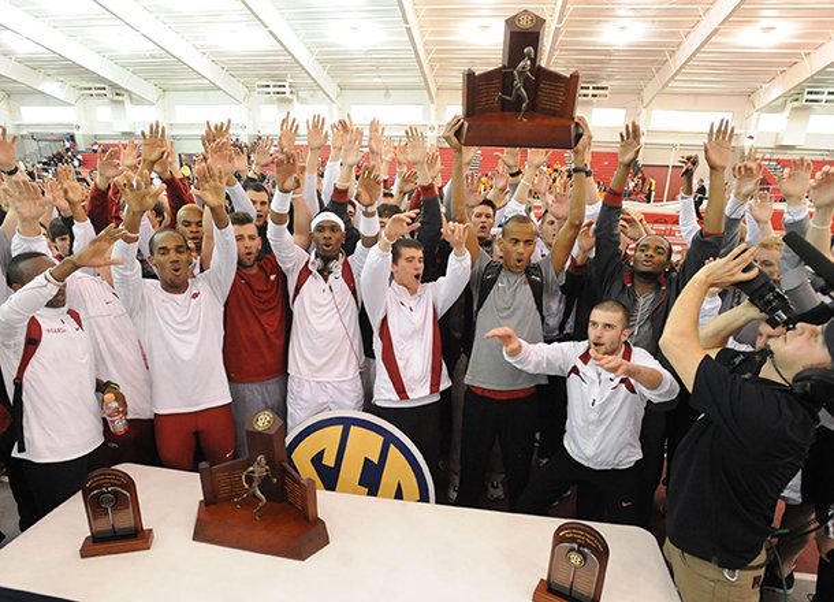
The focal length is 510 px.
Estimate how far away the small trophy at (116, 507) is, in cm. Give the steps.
Edges: (115, 467), (115, 554)
Real size ≈ 27.8 cm
Size in the image = 554 − 467 = 87 px
Depth = focal length × real size ÷ size in the image = 510 × 27.8 ÷ 87 = 163.0 cm
